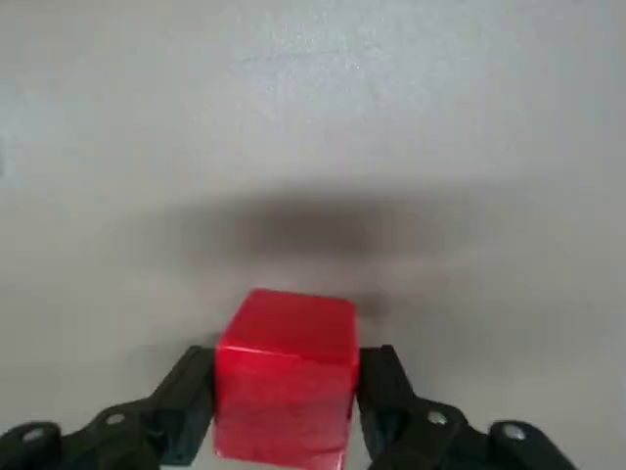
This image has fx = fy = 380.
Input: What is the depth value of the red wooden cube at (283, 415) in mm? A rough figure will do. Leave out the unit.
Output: 122
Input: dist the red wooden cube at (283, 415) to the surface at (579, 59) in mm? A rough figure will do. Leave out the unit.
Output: 169
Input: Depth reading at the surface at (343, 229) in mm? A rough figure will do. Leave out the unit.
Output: 163
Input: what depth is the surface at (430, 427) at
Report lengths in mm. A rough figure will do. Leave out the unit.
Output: 93
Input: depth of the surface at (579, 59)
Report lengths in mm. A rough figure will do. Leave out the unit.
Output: 143
